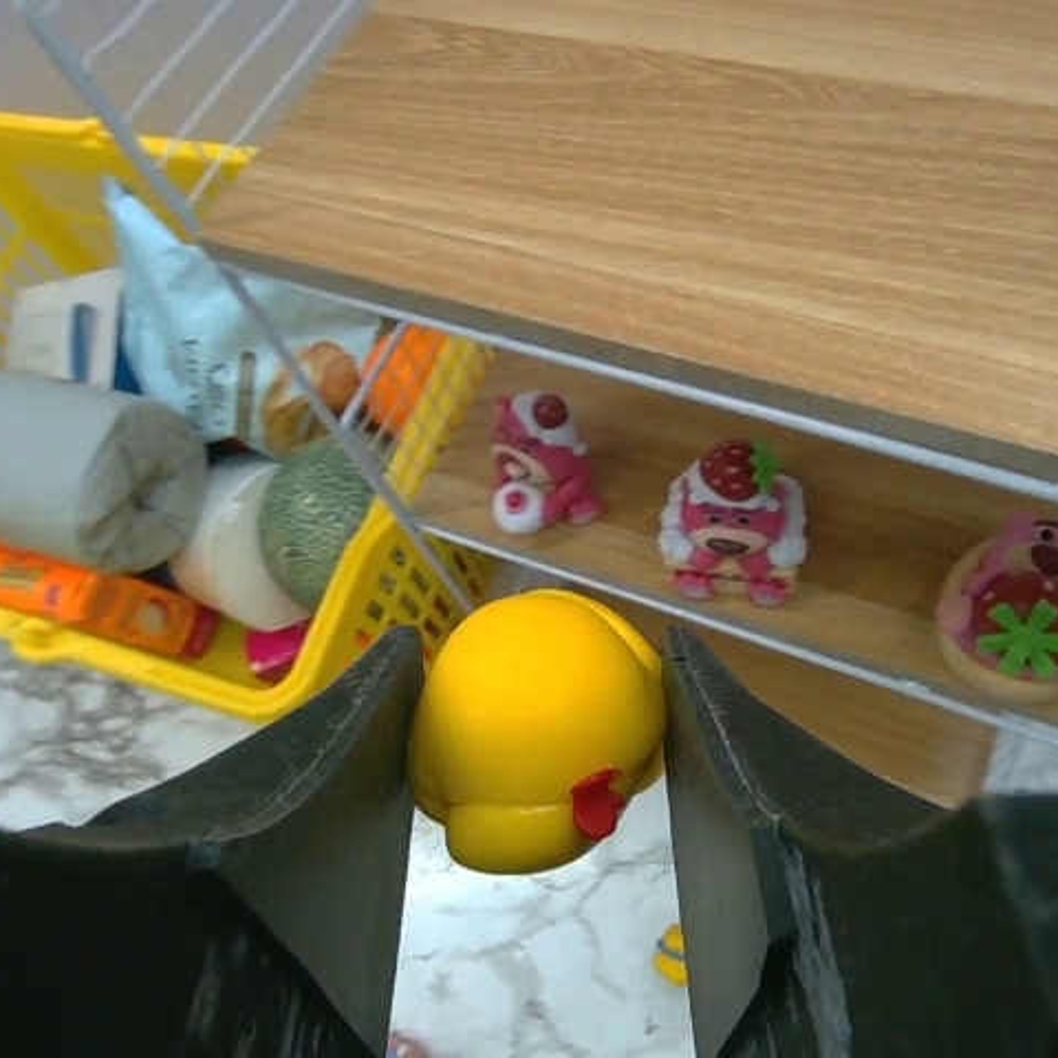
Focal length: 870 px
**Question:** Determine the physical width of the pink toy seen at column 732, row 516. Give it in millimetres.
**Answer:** 52 millimetres.

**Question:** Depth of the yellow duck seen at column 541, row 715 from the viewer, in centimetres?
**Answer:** 12.4 centimetres.

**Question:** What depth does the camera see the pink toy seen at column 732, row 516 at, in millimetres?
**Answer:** 292 millimetres.

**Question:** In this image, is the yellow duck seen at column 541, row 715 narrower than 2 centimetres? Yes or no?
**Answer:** No.

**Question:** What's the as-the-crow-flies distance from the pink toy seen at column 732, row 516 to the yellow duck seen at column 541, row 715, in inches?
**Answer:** 7.1 inches.

